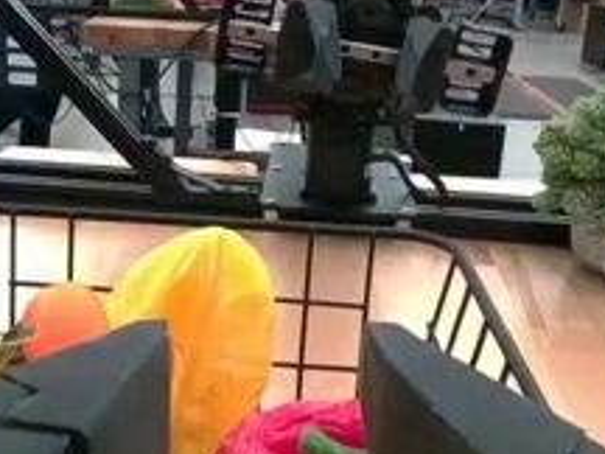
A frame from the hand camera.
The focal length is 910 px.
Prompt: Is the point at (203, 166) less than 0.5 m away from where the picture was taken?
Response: No.

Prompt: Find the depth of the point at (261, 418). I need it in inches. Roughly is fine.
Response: 11 in.

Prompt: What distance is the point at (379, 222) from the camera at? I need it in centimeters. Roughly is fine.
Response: 77 cm.

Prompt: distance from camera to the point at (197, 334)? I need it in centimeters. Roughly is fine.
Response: 32 cm.

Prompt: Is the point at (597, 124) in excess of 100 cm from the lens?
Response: No.

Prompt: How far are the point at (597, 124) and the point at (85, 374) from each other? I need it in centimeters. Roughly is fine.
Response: 66 cm.

